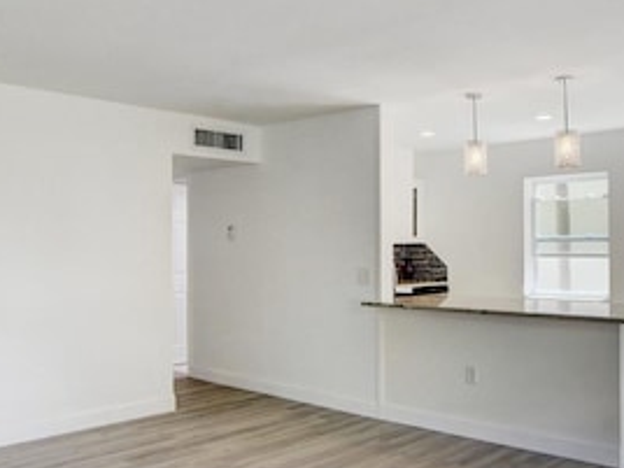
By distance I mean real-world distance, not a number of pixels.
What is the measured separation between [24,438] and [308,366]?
2265 millimetres

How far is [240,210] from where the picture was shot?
658cm

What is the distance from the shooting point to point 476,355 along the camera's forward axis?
4.87 metres

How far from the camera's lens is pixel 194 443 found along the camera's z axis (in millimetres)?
4835

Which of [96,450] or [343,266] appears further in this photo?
[343,266]

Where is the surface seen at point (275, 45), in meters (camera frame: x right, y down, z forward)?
(-0.19, -1.05, 3.86)

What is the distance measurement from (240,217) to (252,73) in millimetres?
2303

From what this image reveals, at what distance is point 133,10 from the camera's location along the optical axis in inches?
132

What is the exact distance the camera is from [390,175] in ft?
18.2

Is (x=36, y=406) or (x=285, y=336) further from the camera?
(x=285, y=336)

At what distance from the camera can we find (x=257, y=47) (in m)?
3.91

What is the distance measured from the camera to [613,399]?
4.10m

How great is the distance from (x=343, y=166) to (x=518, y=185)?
8.84ft

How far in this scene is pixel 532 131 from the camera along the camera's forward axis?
266 inches

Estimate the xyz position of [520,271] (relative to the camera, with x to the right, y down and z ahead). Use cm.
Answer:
(234, 42, 747)

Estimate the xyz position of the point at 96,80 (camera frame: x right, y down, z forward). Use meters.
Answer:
(-1.44, -1.04, 4.78)

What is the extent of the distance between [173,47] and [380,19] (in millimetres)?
1239

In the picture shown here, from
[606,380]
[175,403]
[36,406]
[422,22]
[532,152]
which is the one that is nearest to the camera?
[422,22]

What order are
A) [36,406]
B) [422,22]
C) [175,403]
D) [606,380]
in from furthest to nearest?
1. [175,403]
2. [36,406]
3. [606,380]
4. [422,22]

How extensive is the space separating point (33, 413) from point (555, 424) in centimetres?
365

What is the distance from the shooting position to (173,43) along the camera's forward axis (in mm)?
3851

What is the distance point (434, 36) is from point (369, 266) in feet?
7.44
